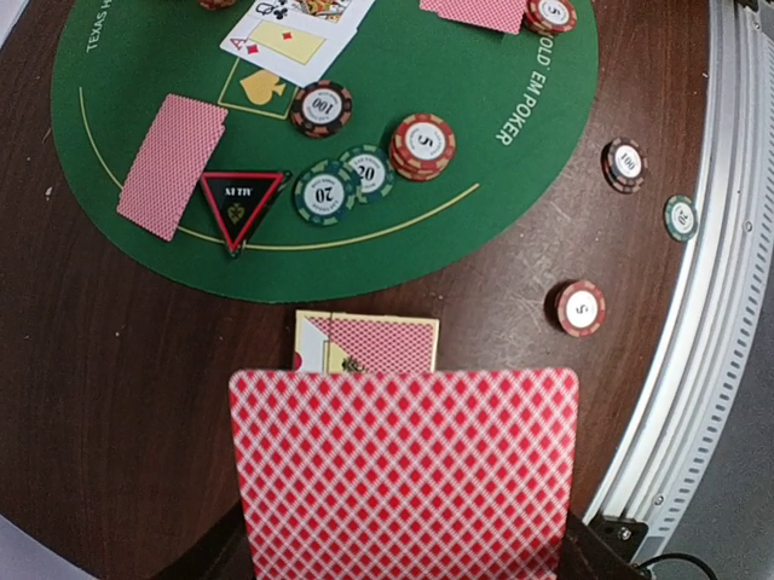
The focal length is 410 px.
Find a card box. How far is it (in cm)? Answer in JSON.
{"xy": [369, 344], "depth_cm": 25.4}
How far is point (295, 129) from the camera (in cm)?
25.8
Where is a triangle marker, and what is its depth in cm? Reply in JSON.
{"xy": [242, 203], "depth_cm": 24.9}
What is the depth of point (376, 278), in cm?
26.9
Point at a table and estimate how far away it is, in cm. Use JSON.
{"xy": [121, 399], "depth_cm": 26.4}
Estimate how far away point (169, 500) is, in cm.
27.1
